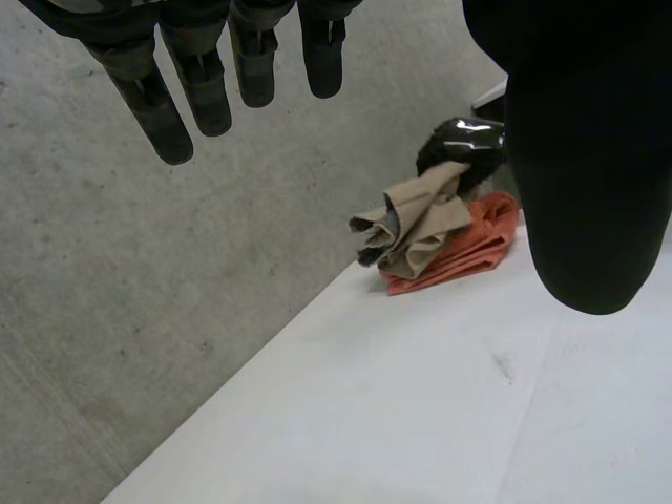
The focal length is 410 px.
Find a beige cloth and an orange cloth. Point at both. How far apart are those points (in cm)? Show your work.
Beige cloth: at (410, 230), depth ~ 60.5 cm
Orange cloth: at (479, 246), depth ~ 58.5 cm
Gap across the image ~ 9.8 cm
Depth gap = 60.5 - 58.5 = 2.0 cm
Distance = sqrt(gap across the image**2 + depth gap**2) = sqrt(9.8**2 + 2.0**2) = 10.0 cm
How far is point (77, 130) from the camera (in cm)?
64.8
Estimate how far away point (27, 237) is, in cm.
57.8
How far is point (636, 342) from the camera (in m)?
0.33
